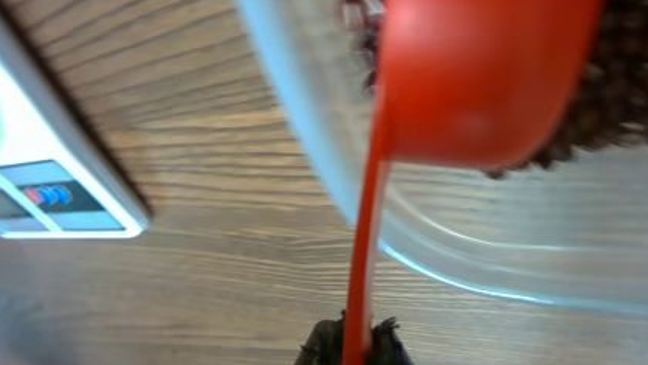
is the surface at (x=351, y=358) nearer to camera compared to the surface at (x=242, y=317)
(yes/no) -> yes
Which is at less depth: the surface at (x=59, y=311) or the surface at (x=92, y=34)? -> surface at (x=92, y=34)
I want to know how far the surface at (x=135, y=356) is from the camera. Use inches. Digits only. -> 18.2
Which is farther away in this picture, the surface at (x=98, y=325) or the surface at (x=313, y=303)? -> surface at (x=98, y=325)
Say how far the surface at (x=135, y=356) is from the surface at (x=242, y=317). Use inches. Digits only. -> 7.1
